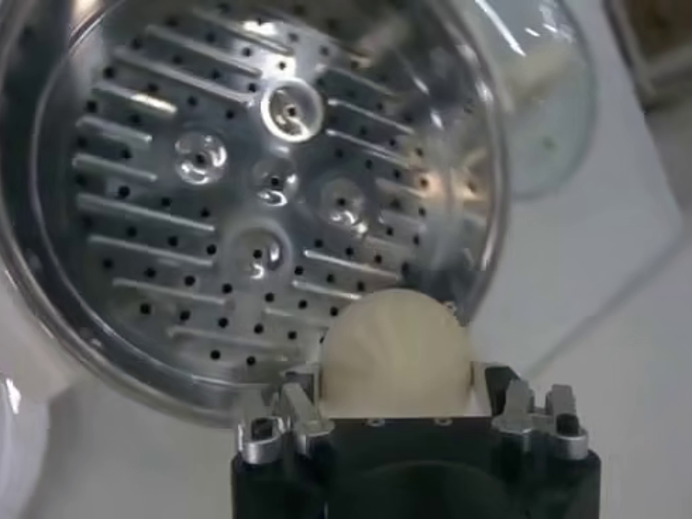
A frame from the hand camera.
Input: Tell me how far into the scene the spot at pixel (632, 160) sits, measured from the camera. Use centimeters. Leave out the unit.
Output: 64.6
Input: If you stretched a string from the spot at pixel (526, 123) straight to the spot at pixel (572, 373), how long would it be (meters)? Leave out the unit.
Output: 0.318
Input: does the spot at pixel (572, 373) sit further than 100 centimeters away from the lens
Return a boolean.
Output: False
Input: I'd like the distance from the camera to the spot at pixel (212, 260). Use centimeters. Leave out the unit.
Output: 32.2
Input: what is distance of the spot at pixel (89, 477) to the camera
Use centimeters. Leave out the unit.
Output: 42.1
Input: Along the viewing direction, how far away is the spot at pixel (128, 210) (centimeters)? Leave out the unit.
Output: 30.4
